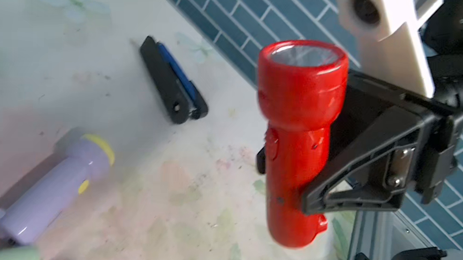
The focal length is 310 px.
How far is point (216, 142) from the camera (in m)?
0.515
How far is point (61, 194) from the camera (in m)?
0.307
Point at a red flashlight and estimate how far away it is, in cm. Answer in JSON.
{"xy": [303, 69], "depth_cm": 14.8}
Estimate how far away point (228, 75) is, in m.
0.654
